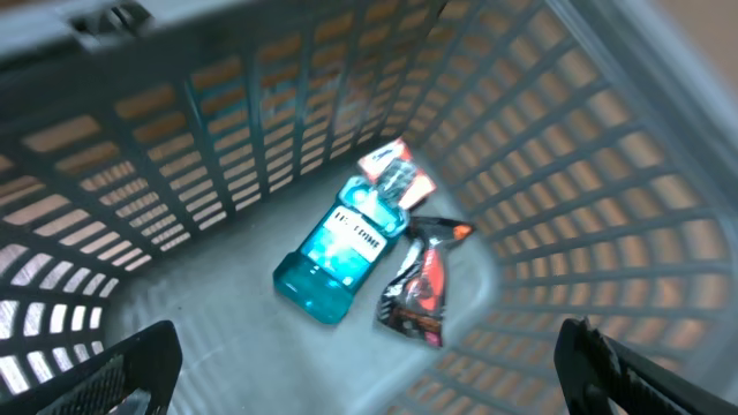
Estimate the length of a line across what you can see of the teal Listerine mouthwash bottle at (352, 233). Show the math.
True span ≈ 17.4 cm
Opposite edges: (300, 305), (404, 162)
Span in pixels = √((404 − 300)² + (305 − 162)²) = 177 px
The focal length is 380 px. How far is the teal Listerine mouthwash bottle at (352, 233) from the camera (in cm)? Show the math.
Depth = focal length × true span / span in pixels = 380 × 17.4 / 177 = 37.4 cm
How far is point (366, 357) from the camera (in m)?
0.362
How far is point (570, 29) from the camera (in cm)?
24.5
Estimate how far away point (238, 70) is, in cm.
19.5
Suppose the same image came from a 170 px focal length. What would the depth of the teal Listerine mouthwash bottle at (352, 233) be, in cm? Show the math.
Depth = focal length × true span / span in pixels = 170 × 17.4 / 177 = 16.7 cm
